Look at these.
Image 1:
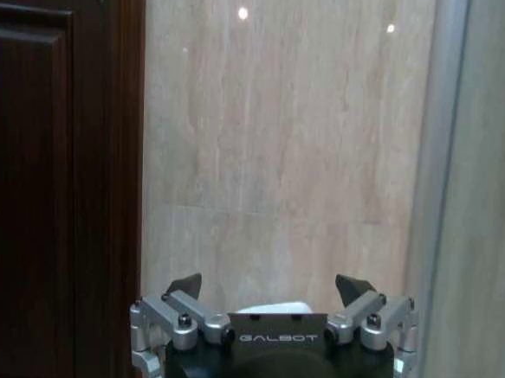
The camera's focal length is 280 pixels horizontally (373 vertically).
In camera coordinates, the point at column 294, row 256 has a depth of 20.8 in.
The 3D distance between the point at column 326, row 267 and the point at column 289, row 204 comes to 4.5 in.
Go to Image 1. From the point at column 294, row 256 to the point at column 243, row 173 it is 6.0 in.
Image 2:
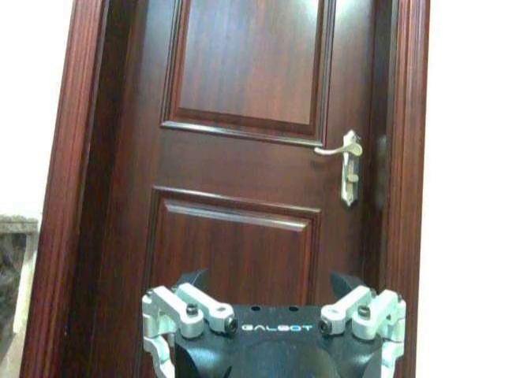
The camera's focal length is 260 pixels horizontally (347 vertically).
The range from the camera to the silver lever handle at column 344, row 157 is 25.7 in.
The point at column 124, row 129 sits 26.6 in from the camera.
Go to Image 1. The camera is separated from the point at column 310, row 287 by 21.0 in.
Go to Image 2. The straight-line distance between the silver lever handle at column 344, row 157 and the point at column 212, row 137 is 13.6 in.
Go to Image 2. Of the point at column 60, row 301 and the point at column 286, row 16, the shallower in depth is the point at column 60, row 301.
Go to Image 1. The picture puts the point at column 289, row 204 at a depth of 20.4 in.
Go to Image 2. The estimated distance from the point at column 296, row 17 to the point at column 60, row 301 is 30.2 in.
